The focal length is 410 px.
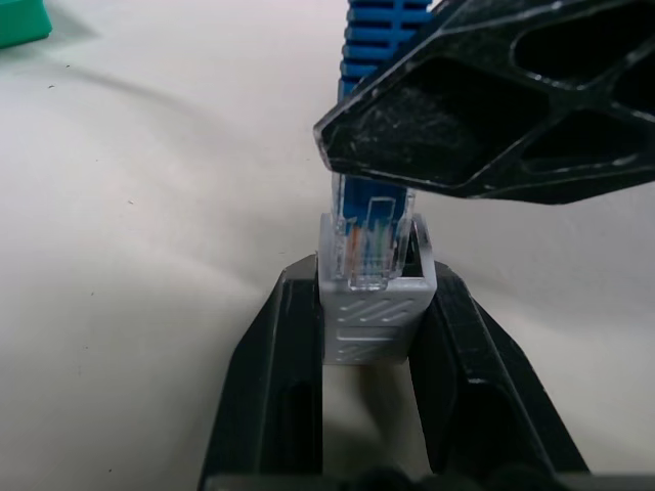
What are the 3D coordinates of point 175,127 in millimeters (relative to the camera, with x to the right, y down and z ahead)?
(-56, -44, 149)

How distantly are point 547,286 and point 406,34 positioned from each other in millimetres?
82

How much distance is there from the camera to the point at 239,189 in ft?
0.417

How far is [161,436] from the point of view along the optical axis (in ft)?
0.262

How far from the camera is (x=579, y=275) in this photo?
0.113 meters

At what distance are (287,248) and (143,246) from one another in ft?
0.128

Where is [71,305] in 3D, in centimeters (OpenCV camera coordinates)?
(-6.3, 1.5, 9.9)

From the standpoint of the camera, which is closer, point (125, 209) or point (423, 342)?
point (423, 342)

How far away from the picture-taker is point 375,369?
8.9 centimetres

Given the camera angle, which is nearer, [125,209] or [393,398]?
[393,398]

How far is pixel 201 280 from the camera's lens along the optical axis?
0.336 feet

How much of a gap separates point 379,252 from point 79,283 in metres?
0.081

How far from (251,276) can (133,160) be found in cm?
6.6

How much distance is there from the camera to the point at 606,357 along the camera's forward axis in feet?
0.311

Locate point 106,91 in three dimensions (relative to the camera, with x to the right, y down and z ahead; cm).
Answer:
(-9.0, -6.4, 16.4)

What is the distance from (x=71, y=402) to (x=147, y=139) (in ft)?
0.304

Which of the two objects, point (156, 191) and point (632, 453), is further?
point (156, 191)

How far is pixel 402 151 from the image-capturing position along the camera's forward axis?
0.056m

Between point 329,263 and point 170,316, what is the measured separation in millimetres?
46

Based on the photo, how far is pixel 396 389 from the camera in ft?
0.283

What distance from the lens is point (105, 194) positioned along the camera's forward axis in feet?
0.402
